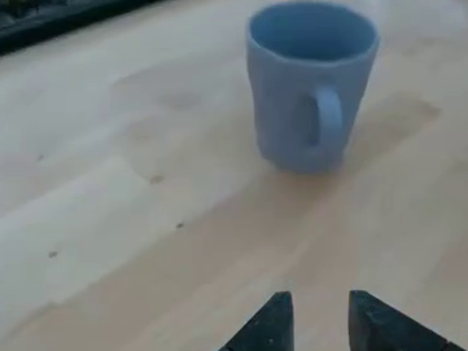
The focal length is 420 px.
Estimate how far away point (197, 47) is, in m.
0.444
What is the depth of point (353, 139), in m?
0.359
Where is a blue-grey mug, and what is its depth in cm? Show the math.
Pixel: (310, 39)
Edges: (252, 86), (364, 86)
Apparent size = 364 − 252 = 112 px
Physical size ≈ 7.5 cm
Depth = focal length × physical size / apparent size = 420 × 7.5 / 112 = 28.1 cm
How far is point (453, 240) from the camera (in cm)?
29.5
